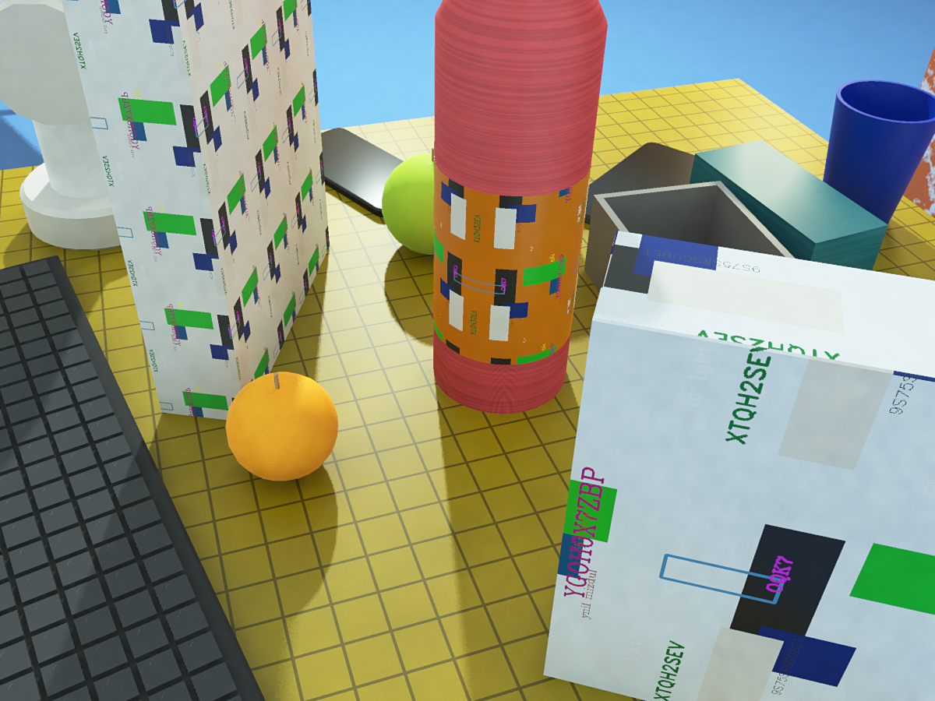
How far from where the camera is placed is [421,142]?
87.7cm

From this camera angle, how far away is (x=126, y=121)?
1.493ft

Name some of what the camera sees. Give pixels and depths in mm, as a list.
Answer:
- cup (876, 144): 712 mm

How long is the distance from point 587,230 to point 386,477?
1.026ft

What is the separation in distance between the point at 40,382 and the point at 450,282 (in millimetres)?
261

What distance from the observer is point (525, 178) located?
1.588ft

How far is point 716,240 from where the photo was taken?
0.70 metres

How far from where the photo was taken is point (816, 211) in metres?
0.66

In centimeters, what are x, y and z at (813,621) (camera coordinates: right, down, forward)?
(13.8, 10.8, 37.3)

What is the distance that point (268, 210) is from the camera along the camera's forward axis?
1.879 ft

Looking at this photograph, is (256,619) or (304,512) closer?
(256,619)

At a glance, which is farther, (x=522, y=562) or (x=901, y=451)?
(x=522, y=562)

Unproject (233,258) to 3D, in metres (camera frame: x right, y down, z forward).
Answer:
(-0.130, -0.051, 0.521)

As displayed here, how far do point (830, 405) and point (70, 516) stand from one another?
38.3 cm

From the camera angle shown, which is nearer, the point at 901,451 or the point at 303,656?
the point at 901,451

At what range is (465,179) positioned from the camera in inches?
19.44

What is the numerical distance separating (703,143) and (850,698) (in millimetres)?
606

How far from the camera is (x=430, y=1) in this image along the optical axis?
3.04 m
